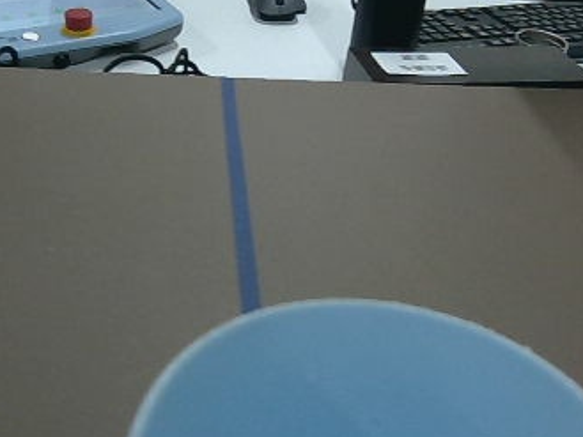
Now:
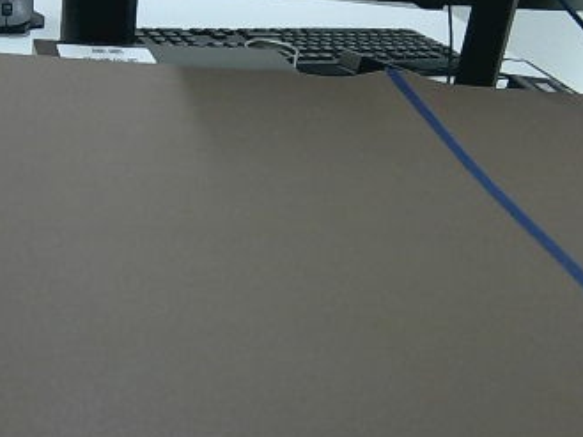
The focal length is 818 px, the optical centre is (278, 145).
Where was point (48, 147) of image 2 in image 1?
[467, 192]
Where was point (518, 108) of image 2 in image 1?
out of view
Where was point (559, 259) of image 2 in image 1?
out of view
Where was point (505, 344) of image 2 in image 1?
out of view
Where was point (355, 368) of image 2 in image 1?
out of view
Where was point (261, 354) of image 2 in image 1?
out of view
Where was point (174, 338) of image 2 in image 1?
out of view
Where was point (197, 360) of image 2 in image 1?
out of view
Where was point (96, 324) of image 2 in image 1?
out of view
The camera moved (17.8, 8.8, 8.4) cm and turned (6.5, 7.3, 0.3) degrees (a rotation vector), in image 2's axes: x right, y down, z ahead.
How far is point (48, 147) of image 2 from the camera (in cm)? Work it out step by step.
Match in image 1: (467, 192)
Lens distortion: small
Corrected for the turn = (467, 192) rotated by (-6.5, -7.3, -0.3) degrees = (362, 284)
Disparity in x = 362 − 48 = 314 px
Pixels from centre = 362 − 278 = 84 px
Depth = (focal length × move right − pixels from centre × move ahead) ÷ disparity = (818 × 17.8 − 84 × 8.4) ÷ 314 = (14560.4 − 705.6) ÷ 314 = 13854.8 ÷ 314 = 44.1 cm
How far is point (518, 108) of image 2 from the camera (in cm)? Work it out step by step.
Match in image 1: out of view, so can't triangulate
Estimated depth ≈ 63.1 cm
